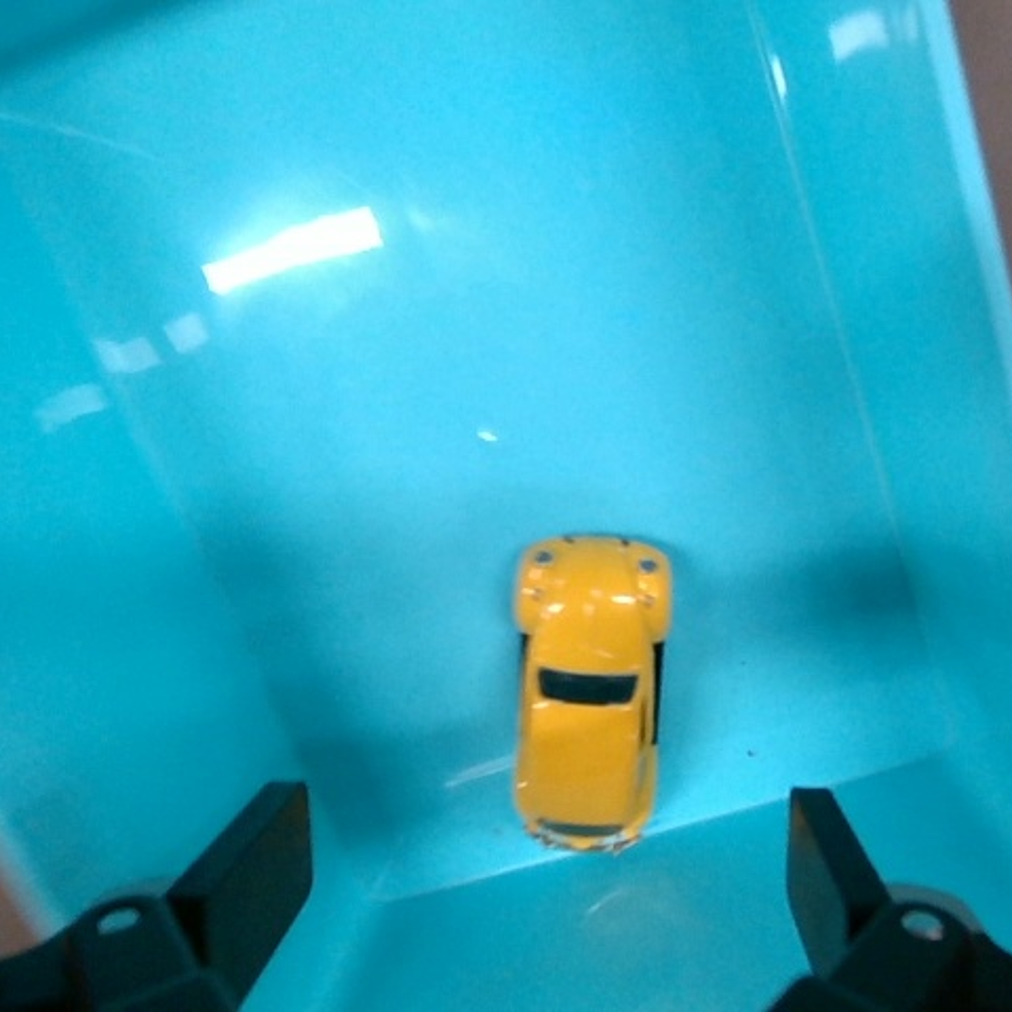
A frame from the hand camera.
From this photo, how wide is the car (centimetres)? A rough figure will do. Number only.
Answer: 4
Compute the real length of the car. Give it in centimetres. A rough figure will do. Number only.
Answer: 10
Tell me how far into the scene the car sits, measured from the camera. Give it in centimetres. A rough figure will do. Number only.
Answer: 24
